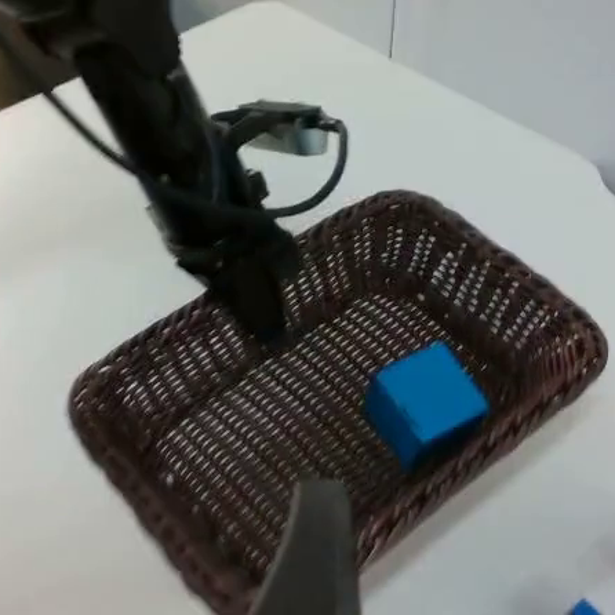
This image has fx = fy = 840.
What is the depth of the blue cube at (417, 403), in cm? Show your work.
True span ≈ 7.5 cm
Edge pixels: (376, 432), (463, 371)
Apparent span = √((463 - 376)² + (432 - 371)²) = 106 px
Distance = focal length × true span / apparent span = 840 × 7.5 / 106 = 59.4 cm
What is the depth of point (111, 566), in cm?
54.0
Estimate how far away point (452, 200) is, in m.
0.795
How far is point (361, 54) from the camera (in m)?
0.990
